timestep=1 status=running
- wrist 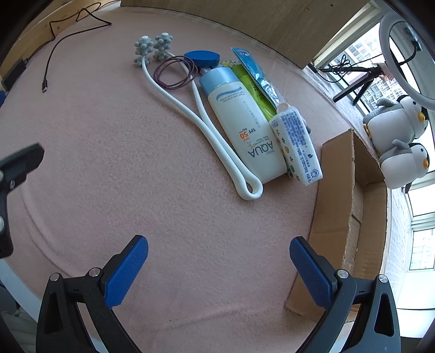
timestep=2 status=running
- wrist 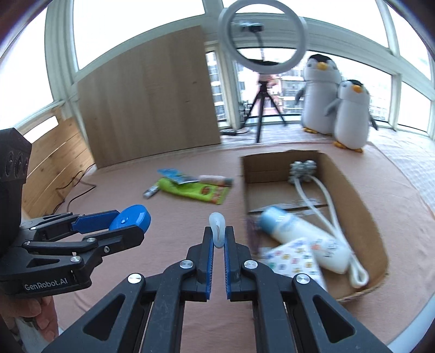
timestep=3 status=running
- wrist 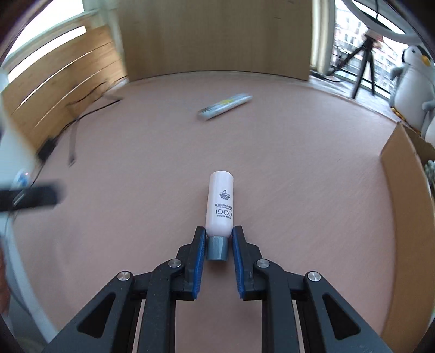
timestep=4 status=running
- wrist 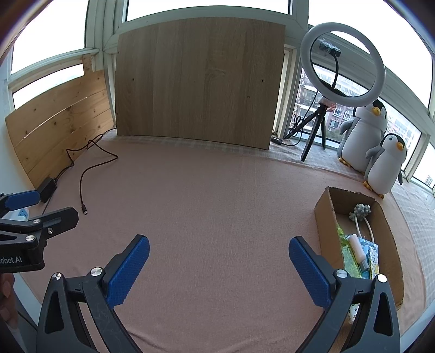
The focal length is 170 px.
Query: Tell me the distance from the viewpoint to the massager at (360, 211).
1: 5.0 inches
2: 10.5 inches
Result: 2: 10.5 inches
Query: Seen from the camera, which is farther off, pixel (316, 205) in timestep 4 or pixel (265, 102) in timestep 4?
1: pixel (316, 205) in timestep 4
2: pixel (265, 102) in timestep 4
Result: 2: pixel (265, 102) in timestep 4
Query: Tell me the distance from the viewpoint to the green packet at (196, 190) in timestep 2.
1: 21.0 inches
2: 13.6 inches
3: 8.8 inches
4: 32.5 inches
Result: 2: 13.6 inches
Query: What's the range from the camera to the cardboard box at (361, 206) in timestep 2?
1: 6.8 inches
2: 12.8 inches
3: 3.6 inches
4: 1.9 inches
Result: 1: 6.8 inches
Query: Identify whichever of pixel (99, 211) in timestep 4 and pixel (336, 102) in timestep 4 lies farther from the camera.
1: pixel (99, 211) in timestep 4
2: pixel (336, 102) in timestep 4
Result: 2: pixel (336, 102) in timestep 4
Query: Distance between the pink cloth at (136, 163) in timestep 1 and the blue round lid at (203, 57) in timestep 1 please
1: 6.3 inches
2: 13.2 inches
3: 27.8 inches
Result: 1: 6.3 inches
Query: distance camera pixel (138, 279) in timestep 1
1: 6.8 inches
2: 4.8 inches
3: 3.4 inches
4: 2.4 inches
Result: 2: 4.8 inches
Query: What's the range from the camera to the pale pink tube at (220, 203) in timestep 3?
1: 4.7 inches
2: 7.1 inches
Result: 1: 4.7 inches
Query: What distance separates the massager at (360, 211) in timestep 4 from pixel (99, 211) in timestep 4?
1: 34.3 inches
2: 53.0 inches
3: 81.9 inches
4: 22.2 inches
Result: 4: 22.2 inches
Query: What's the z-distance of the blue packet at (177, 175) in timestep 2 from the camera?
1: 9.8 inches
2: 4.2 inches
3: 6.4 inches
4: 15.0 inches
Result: 4: 15.0 inches
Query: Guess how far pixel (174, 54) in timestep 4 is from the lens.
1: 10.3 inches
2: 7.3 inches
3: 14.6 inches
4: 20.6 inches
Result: 3: 14.6 inches
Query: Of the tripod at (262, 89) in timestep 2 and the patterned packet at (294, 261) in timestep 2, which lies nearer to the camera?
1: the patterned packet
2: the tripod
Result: 1: the patterned packet
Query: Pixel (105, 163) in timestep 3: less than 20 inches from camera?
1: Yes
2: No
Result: 1: Yes
